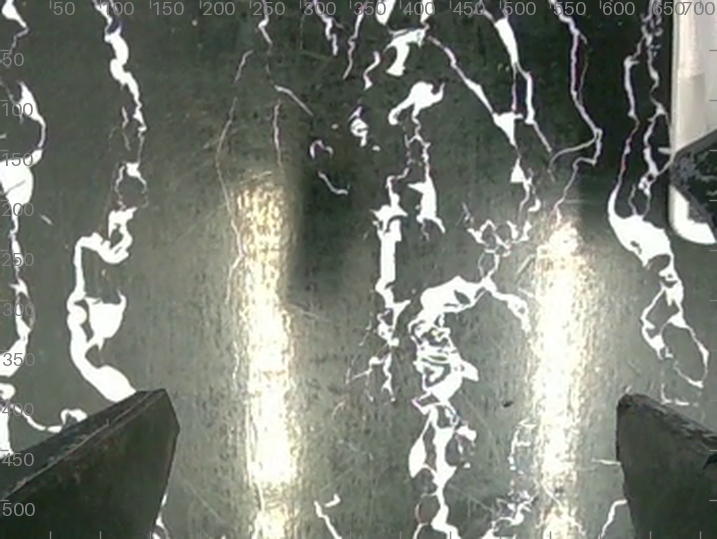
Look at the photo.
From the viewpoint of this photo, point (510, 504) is 31.8 cm away.
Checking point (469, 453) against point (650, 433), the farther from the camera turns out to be point (469, 453).
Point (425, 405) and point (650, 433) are 19.0 cm apart.
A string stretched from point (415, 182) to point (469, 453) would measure 11.3 cm.
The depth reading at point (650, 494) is 12.5 cm.
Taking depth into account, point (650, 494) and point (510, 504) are 20.3 cm apart.
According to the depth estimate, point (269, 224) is 30.4 cm from the camera.
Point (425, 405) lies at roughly 31.3 cm from the camera.
